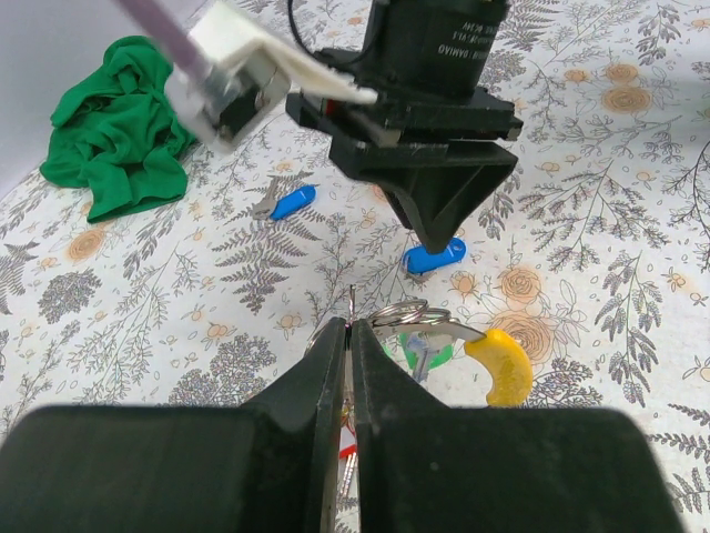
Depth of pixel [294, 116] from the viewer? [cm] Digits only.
21.3
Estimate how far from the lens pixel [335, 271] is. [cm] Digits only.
34.2
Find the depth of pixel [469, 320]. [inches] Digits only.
11.6
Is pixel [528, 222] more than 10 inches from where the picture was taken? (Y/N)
Y.
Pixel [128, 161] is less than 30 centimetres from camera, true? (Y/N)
N.
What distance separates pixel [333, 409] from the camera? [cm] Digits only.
7.8
